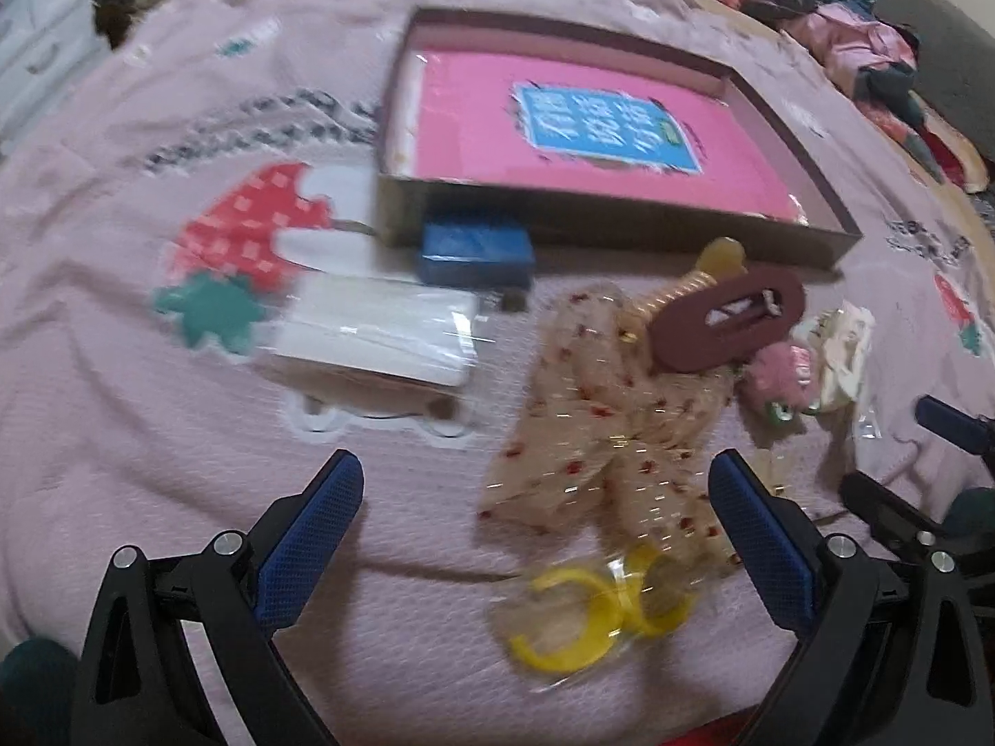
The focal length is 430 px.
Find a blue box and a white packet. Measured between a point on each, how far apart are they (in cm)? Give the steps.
Blue box: pixel (475, 252), depth ≈ 15.7 cm
White packet: pixel (382, 328), depth ≈ 13.9 cm
Difference in the image plane ≈ 4.2 cm
Depth difference = 15.7 - 13.9 = 1.8 cm
Total distance = √(difference in the image plane² + depth difference²) = √(4.2² + 1.8²) = 4.6 cm
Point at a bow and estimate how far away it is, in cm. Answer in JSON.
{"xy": [602, 423], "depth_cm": 12.5}
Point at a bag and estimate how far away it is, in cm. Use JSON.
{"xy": [589, 610], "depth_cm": 11.7}
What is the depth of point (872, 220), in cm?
30.6
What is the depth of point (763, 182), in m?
0.281
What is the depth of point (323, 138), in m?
0.199
